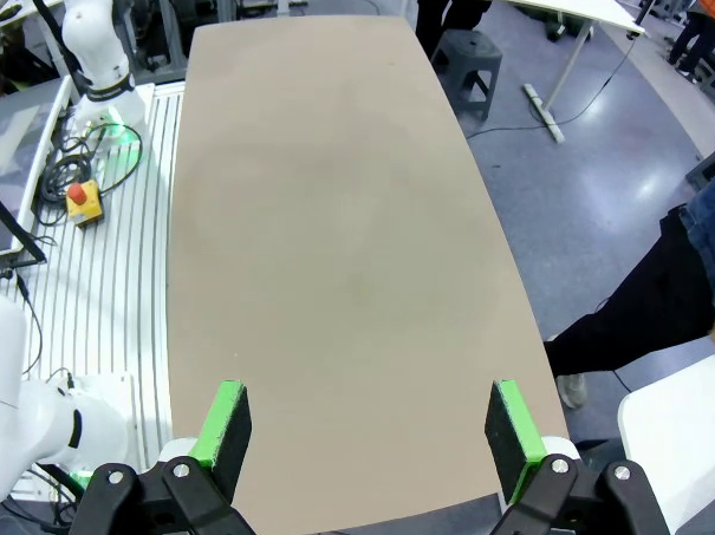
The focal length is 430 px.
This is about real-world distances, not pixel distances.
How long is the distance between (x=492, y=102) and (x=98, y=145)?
213.4 centimetres

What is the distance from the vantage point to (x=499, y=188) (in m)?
2.014

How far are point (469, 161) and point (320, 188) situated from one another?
31.7cm

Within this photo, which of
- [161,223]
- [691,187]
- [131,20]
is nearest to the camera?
[161,223]

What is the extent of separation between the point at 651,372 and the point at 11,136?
2605mm

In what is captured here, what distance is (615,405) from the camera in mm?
1547

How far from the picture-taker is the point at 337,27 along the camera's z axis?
1.040m

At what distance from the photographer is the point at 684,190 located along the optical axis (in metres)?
2.255

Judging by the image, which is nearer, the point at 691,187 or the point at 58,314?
the point at 58,314

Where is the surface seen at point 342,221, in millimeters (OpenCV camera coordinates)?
(-27, -80, 744)

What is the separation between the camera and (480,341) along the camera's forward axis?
667mm

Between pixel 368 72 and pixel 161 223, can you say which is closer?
pixel 161 223

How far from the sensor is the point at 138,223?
85.9 cm

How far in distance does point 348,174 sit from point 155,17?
2.024 m

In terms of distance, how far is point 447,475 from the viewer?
563mm

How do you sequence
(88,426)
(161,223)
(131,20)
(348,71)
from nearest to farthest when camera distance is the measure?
(88,426) → (161,223) → (348,71) → (131,20)

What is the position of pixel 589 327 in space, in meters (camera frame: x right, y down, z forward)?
(0.657, 0.166, 1.088)

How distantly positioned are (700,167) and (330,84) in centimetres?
277.3

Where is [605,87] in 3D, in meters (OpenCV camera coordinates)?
(1.850, -1.359, 2.640)

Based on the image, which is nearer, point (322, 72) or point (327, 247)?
point (327, 247)

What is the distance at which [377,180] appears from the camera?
2.610 feet

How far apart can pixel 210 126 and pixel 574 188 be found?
1946 mm

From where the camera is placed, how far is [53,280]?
0.774 m
